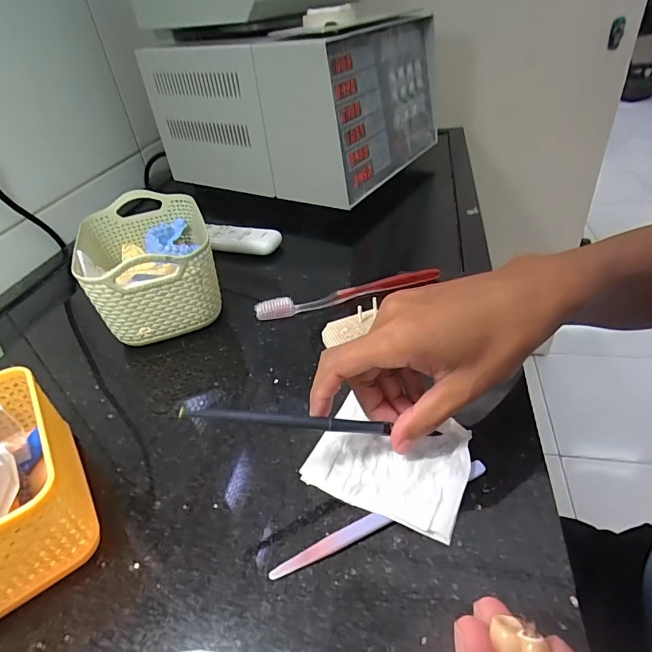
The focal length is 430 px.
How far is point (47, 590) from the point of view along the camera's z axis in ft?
0.778

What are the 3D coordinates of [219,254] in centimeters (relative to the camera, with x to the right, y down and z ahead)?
(-14.4, -9.7, 58.0)

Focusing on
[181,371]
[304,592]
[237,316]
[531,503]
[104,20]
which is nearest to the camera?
[304,592]

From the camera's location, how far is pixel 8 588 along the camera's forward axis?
0.224 metres

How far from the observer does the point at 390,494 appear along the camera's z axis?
26.0 cm

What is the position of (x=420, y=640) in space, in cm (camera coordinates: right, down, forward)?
(4.5, 14.9, 20.4)

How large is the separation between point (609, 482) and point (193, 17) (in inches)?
73.44

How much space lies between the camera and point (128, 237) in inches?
19.08

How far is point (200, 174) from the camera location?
27.93 inches

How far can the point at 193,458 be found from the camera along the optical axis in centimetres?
29.9

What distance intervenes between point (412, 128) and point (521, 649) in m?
0.727

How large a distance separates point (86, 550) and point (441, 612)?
197 mm

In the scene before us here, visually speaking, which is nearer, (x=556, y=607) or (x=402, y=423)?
(x=556, y=607)

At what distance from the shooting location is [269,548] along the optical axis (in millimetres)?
244

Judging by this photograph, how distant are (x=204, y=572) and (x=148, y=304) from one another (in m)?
0.222

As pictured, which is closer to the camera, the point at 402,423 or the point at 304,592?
the point at 304,592

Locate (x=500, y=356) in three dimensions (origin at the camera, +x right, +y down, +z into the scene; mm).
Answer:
(95, 17, 233)

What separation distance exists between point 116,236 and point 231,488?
335 millimetres

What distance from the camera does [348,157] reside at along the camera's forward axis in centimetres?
57.4

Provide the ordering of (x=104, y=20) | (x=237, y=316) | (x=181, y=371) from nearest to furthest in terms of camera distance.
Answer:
1. (x=181, y=371)
2. (x=237, y=316)
3. (x=104, y=20)

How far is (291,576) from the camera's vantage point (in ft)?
0.758

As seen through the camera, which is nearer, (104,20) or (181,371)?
(181,371)

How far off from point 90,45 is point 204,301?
65.2 cm
